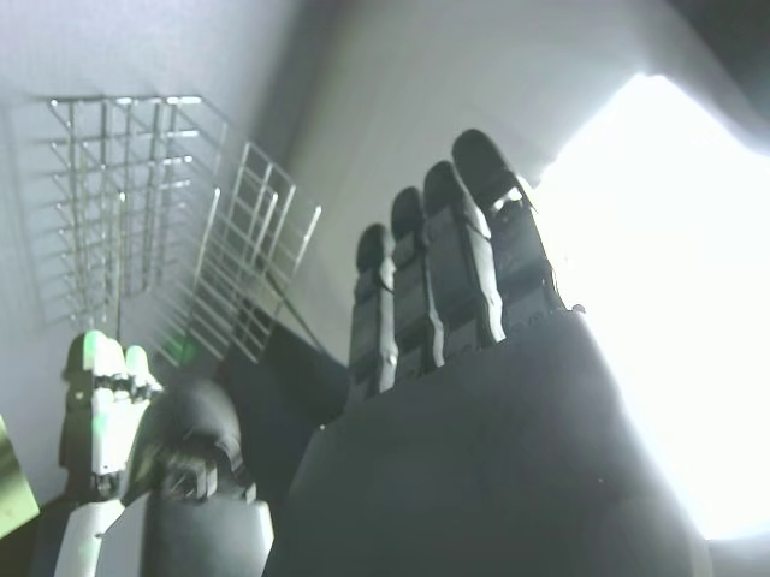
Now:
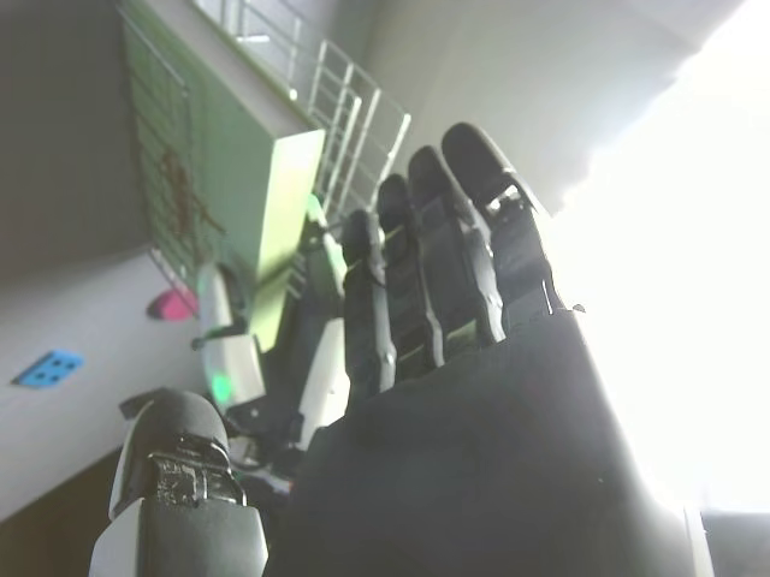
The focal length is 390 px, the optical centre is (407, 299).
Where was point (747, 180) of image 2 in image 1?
[600, 258]
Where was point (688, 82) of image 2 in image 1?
[549, 182]
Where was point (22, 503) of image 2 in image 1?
out of view
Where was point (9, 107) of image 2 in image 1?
out of view
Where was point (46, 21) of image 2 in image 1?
out of view
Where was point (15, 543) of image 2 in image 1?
out of view
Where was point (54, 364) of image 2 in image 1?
out of view
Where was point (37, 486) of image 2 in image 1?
out of view
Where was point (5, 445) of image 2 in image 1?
out of view
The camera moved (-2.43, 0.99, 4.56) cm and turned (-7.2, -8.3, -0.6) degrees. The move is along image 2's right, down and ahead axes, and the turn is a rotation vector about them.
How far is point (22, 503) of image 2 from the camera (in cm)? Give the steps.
Same point in image 1: out of view, so can't triangulate
Depth ≈ 56.3 cm
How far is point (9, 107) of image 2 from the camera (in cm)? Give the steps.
Same point in image 1: out of view, so can't triangulate
Depth ≈ 21.5 cm
